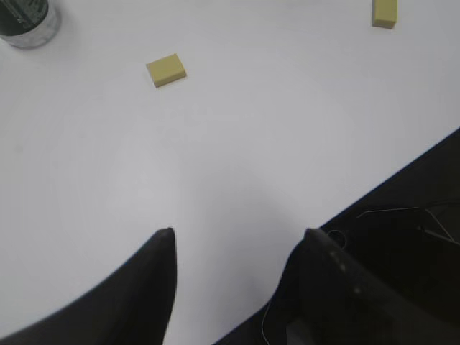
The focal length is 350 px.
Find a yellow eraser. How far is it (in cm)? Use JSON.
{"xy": [167, 70], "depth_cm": 33.6}
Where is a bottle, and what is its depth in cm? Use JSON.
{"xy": [29, 21], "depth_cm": 32.2}
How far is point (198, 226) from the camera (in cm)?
30.4
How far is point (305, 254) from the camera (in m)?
0.11
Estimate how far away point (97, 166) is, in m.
0.32
